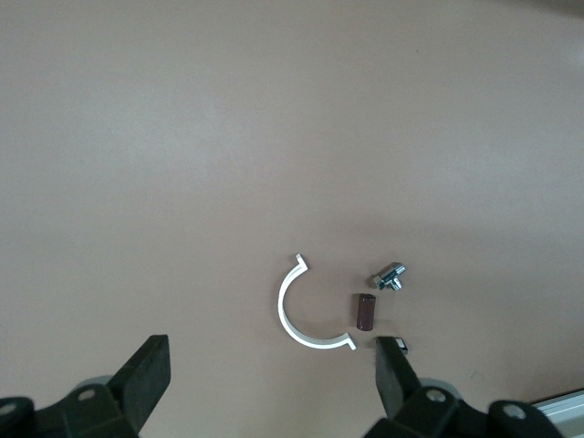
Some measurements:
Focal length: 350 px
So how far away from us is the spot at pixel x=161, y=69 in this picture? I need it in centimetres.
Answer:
59.1cm.
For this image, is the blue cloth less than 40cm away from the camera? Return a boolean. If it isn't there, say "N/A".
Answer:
N/A
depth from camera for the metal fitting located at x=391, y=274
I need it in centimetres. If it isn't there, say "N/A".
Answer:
62.4cm.
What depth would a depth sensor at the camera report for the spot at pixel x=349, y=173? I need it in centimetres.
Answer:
I'd estimate 61.9cm.
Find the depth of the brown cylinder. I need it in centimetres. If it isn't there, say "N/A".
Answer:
I'd say 63.0cm.
